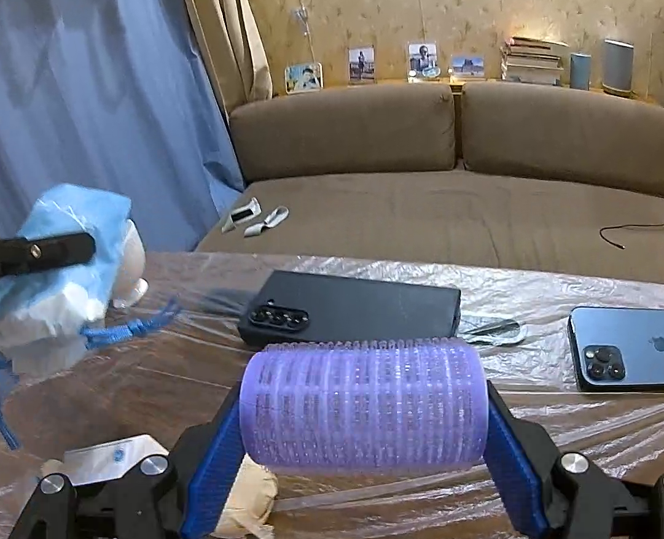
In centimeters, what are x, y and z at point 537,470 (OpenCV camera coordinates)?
(4.3, 4.2, 6.3)

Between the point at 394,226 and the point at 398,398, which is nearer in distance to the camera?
the point at 398,398

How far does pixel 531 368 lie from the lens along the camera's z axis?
0.717ft

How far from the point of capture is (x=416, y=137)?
1.317 m

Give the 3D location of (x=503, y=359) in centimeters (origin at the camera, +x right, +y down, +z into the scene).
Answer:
(11.5, 5.9, 22.9)

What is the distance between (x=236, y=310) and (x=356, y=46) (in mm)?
1505

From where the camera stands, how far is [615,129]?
982 mm

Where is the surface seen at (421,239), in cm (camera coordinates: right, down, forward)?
(26.0, -9.1, 108.8)

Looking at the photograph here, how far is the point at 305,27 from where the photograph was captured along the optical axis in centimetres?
143.7

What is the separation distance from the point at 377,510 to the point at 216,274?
0.277 m

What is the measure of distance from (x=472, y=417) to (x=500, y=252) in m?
0.988

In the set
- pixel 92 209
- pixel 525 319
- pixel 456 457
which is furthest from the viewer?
pixel 525 319

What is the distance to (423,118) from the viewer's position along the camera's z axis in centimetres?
127.1

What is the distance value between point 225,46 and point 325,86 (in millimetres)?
477

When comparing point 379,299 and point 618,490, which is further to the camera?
point 379,299

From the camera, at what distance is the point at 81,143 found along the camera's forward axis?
88.6cm

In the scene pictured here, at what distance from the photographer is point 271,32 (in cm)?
148.7

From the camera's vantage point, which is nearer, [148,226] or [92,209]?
[92,209]

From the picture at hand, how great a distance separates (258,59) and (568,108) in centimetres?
124.2

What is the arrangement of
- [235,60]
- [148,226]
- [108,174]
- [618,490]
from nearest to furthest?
[618,490] < [108,174] < [148,226] < [235,60]

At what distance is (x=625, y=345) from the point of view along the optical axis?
0.663 feet

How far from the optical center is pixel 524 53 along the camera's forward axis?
3.725 ft

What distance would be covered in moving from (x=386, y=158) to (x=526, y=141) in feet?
1.755
